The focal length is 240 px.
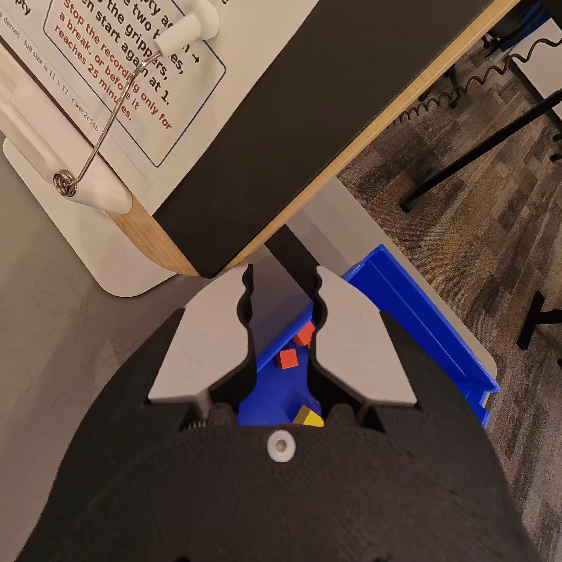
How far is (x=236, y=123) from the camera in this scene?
0.325ft

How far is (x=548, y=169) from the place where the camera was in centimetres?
248.0

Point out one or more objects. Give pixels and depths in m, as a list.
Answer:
- sign board (273,106): 0.094 m
- yellow cube (308,418): 0.262 m
- grey table (45,334): 0.228 m

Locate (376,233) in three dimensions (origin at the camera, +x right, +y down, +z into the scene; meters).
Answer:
(0.162, -0.081, 0.401)

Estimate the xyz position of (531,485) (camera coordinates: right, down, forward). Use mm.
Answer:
(1495, 1219, 1408)

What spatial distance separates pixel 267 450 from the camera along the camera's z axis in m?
0.050

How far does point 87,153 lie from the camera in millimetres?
117

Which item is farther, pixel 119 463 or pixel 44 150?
pixel 44 150

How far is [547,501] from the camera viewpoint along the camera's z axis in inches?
55.82

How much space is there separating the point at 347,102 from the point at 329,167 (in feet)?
0.073

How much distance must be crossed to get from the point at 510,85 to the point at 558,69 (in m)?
0.427

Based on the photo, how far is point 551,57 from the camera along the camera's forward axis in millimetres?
2536

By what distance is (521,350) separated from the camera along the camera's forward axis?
1668 millimetres

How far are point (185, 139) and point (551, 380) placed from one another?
2660 millimetres

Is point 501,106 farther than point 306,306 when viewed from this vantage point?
Yes

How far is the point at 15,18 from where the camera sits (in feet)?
0.369

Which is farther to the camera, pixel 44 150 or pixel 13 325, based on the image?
pixel 13 325

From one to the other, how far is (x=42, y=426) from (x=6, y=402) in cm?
3.7
